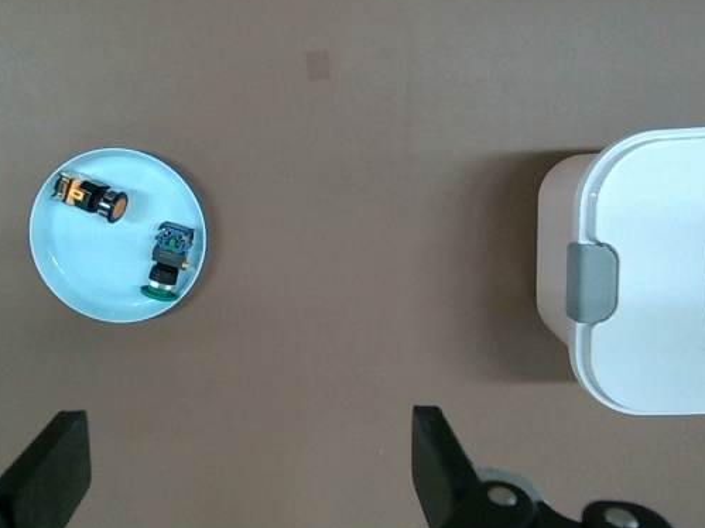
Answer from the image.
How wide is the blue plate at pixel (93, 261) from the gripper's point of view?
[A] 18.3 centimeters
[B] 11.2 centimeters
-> [A] 18.3 centimeters
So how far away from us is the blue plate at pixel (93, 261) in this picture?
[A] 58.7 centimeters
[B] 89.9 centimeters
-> [A] 58.7 centimeters
